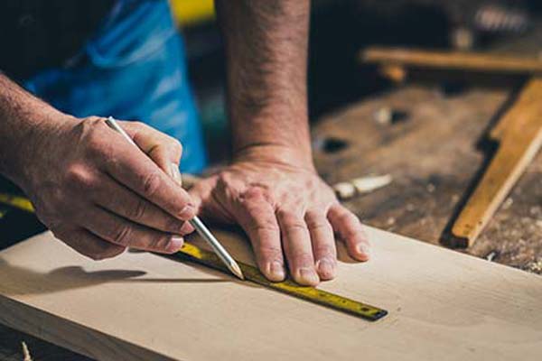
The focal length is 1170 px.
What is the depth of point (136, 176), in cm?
88.0
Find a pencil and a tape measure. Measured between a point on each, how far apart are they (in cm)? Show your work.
Pencil: pixel (192, 221), depth ≈ 93.6 cm
Tape measure: pixel (285, 284), depth ≈ 92.9 cm
Offset in the image plane ≈ 9.0 cm
Depth offset = 93.6 − 92.9 = 0.7 cm
Total distance = √(offset in the image plane² + depth offset²) = √(9.0² + 0.7²) = 9.0 cm
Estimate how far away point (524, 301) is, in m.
0.895
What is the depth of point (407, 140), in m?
1.301
